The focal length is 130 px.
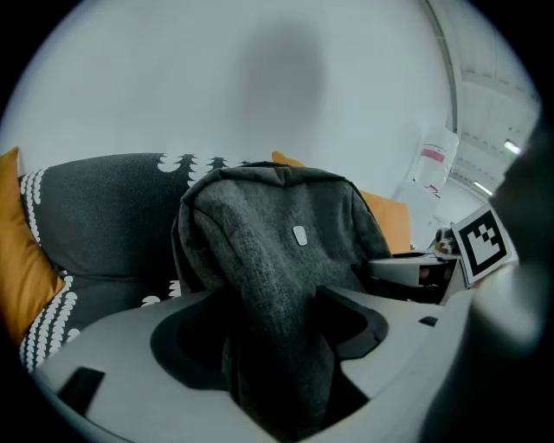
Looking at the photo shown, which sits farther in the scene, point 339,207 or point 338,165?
point 338,165

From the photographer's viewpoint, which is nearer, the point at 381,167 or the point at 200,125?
the point at 200,125

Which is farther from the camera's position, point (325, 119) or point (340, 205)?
point (325, 119)

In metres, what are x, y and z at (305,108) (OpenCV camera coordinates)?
(0.074, -0.313, 0.287)

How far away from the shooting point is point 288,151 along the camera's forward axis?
34.3 centimetres

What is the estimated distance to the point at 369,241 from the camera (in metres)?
0.165

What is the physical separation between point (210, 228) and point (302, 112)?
379 mm

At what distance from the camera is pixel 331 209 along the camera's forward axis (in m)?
0.161

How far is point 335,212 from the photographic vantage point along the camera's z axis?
161mm

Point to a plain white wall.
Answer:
(259, 78)

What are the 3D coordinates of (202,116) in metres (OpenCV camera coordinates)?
(-0.166, -0.235, 0.217)

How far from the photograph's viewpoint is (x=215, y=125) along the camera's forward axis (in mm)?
239

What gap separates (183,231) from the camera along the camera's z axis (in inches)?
4.14

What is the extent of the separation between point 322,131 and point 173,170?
0.411 m

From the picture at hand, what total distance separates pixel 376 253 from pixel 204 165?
357 millimetres

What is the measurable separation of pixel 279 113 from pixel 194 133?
211 mm

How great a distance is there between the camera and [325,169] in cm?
42.5

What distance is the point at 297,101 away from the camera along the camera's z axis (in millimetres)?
269
